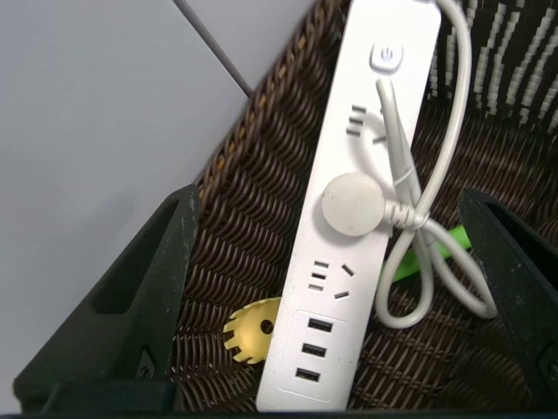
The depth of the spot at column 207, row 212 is 20.1 cm.
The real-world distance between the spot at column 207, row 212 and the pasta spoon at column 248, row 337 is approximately 10.0 cm.
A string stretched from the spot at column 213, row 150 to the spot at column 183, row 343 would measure 11.3 cm.
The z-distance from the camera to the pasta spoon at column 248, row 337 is 25.2 cm.
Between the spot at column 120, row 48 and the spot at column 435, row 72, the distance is 19.4 cm.
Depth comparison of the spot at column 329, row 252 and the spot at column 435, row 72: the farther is the spot at column 435, row 72.
